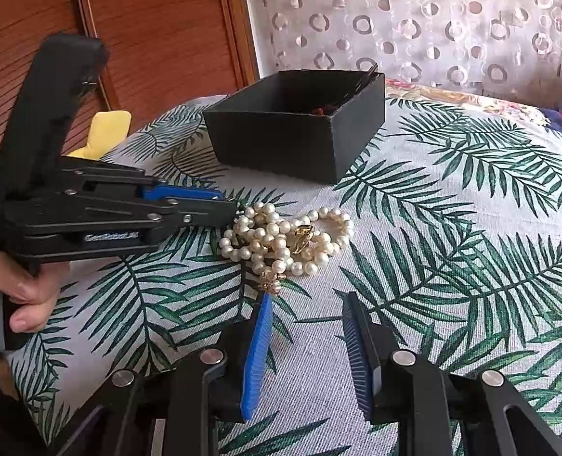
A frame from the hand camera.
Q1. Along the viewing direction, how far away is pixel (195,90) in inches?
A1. 44.4 inches

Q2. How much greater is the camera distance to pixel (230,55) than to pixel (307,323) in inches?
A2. 43.2 inches

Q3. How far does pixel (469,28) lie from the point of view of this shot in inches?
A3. 50.2 inches

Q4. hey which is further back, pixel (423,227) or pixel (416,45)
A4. pixel (416,45)

